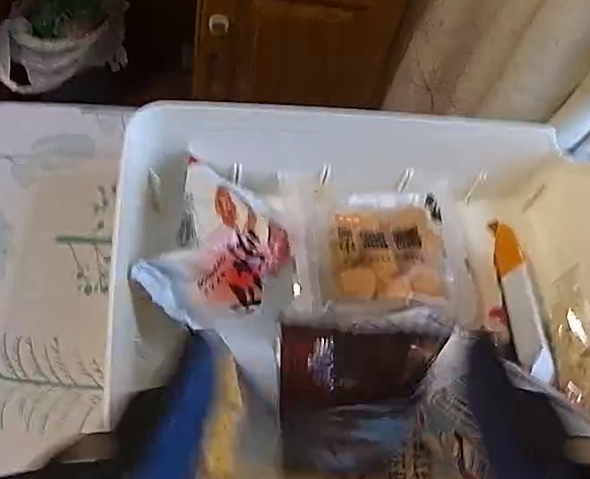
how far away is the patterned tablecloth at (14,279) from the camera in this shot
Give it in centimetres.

32.3 centimetres

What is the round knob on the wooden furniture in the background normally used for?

It is used as a handle for pulling the furniture open.

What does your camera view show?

A white plastic bin holding several packaged items sits on a cloth with a plant pattern, with dark gripper parts blurred at the bottom and wooden furniture and a curtain behind.

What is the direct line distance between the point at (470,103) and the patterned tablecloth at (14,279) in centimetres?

47.7 centimetres

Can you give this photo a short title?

Packaged snacks in a bin

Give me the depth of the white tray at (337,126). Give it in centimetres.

32.7 centimetres

